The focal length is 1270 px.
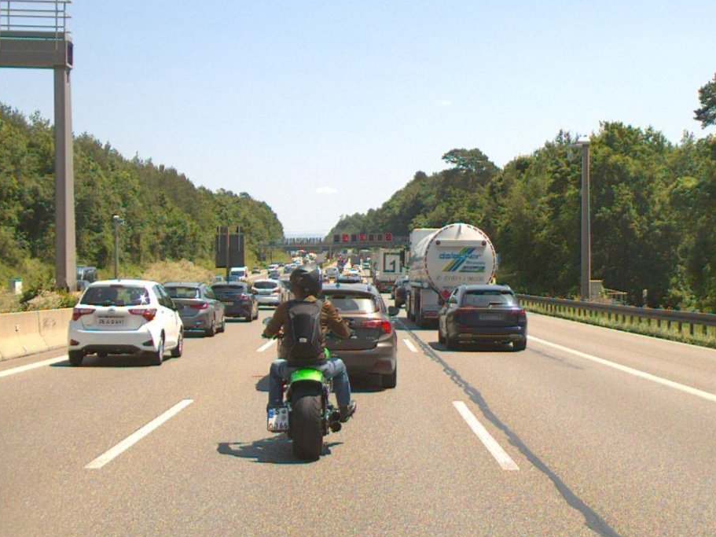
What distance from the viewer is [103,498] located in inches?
353

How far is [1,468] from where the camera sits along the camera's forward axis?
34.1ft

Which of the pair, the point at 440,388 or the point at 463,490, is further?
the point at 440,388

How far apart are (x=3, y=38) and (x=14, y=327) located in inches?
450

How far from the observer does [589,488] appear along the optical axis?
9.49 meters

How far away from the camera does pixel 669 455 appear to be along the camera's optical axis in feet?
37.5

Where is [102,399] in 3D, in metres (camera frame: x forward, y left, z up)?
(16.44, 3.29, -1.61)

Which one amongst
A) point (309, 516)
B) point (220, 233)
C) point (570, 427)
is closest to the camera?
point (309, 516)

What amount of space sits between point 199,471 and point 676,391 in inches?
390

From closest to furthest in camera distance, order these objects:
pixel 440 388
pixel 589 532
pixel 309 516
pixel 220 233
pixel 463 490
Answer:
pixel 589 532, pixel 309 516, pixel 463 490, pixel 440 388, pixel 220 233

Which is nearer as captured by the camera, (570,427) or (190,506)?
(190,506)

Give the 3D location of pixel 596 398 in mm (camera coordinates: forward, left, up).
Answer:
(17051, -3228, -1670)

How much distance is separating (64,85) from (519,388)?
19.5 metres

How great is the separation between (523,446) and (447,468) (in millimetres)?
1776

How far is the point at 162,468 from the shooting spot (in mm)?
10419

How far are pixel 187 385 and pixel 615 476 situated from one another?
31.6 ft

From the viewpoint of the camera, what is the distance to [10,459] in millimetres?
10997

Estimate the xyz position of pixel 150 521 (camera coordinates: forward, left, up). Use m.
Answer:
(8.17, 1.33, -1.55)

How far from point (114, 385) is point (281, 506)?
1051 cm

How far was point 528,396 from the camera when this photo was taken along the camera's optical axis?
17.2m

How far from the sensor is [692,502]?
8849 millimetres

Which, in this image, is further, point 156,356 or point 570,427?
point 156,356

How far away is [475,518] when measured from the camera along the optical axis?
27.2ft
